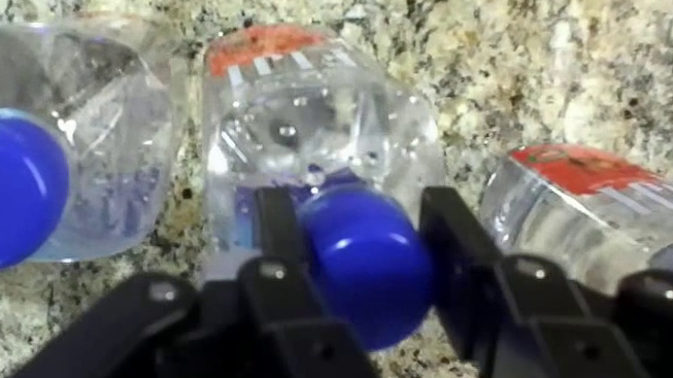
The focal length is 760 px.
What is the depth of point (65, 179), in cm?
14.9
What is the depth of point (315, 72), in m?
0.20
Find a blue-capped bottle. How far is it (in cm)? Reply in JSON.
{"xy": [40, 180], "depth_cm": 14.4}
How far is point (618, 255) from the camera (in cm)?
22.1
